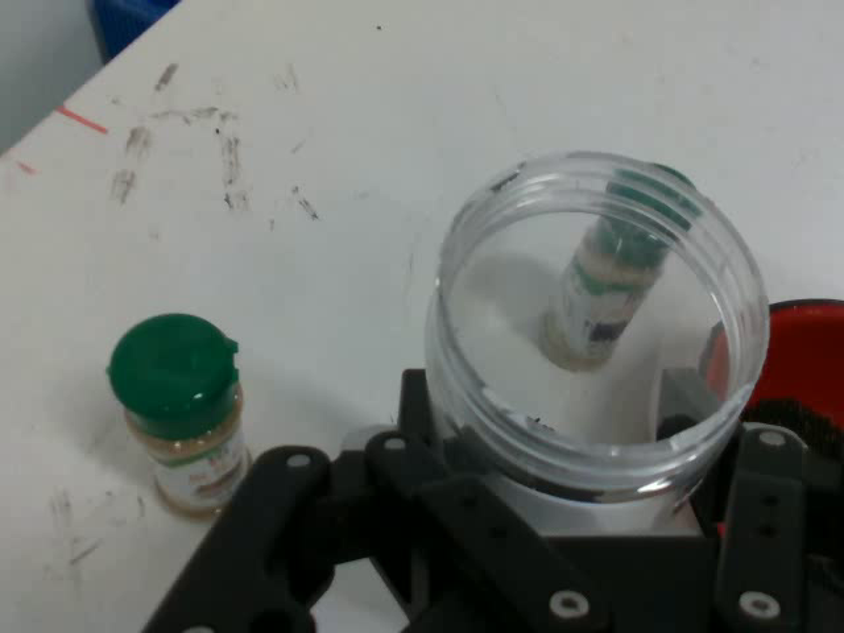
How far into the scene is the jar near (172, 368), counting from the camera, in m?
It's roughly 0.245m from the lens.
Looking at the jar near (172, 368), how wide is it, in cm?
Somewhere near 3.6cm.
